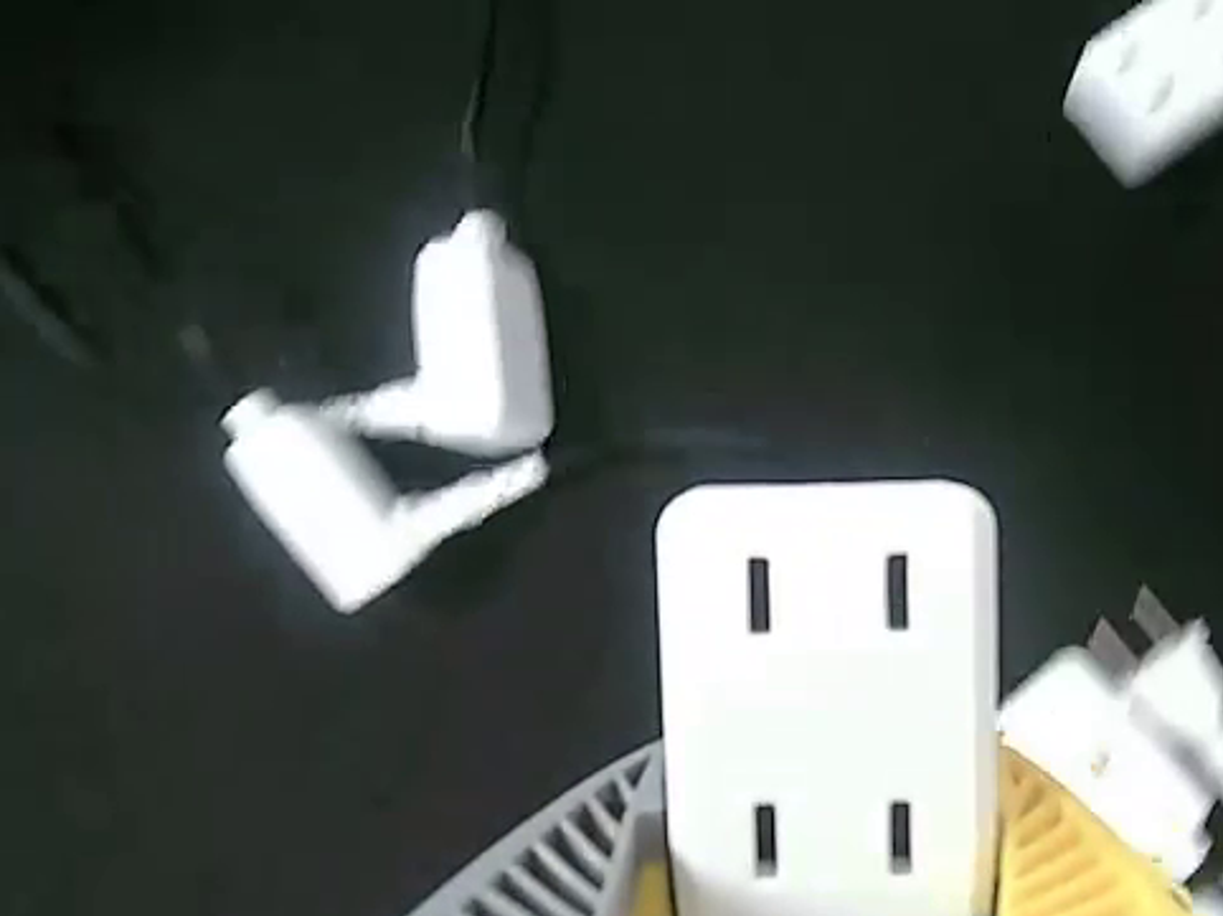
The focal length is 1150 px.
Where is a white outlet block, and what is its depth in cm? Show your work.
Pixel: (825, 610)
Edges: (666, 752), (995, 752)
Apparent size = 995 − 666 = 329 px
Real size ≈ 3.3 cm
Depth = focal length × real size ÷ apparent size = 1150 × 3.3 ÷ 329 = 11.5 cm
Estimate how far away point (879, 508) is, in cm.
11.0
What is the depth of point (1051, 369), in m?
0.287
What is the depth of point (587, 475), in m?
0.306
